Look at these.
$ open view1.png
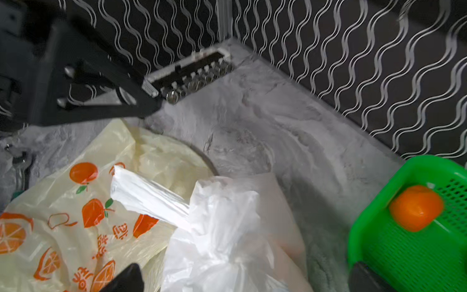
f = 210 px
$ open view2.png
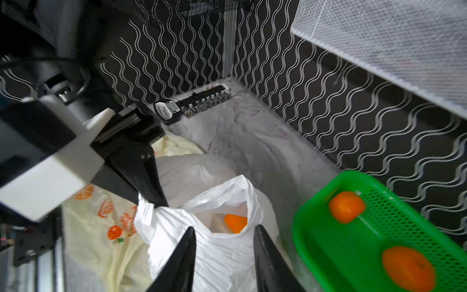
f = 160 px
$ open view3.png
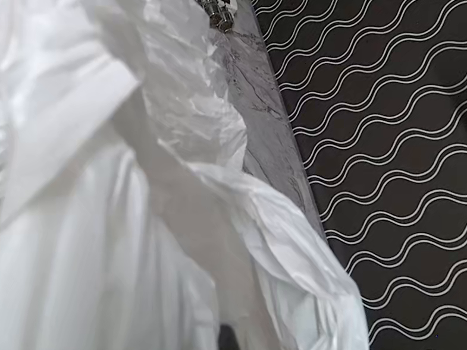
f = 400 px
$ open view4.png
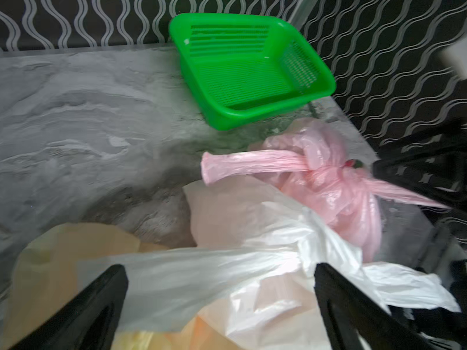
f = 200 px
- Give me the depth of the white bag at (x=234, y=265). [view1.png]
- 179 mm.
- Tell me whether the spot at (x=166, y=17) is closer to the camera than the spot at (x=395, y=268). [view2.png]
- No.
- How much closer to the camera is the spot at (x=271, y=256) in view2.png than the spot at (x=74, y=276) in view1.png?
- 252 mm.
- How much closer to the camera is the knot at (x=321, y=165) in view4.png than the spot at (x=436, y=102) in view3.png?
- 281 mm.
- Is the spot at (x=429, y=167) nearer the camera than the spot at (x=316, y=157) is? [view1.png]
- Yes.
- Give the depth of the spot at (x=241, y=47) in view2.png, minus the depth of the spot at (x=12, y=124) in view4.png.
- 430 mm.
